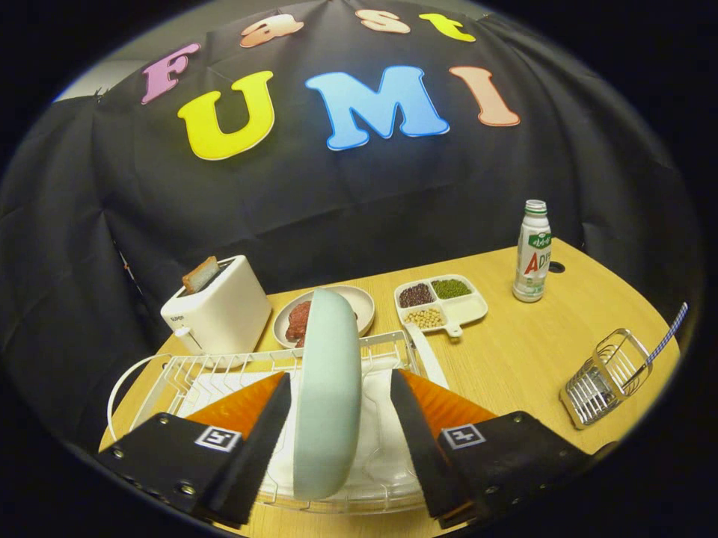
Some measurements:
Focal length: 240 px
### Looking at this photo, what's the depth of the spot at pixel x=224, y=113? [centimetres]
49 centimetres

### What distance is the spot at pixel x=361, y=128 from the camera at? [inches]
22 inches

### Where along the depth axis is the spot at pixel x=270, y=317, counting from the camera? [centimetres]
49 centimetres

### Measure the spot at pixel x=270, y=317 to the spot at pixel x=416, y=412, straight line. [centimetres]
46 centimetres

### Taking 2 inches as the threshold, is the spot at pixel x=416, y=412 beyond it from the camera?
Yes

